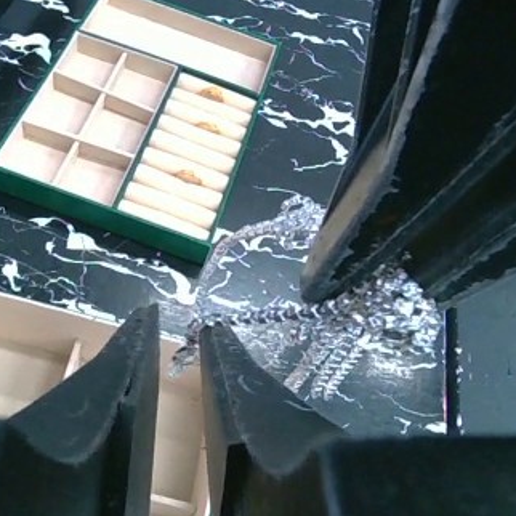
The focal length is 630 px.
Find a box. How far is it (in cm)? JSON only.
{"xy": [129, 140], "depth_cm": 45.5}
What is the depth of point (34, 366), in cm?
35.6
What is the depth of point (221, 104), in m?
0.47
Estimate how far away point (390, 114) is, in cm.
8.8
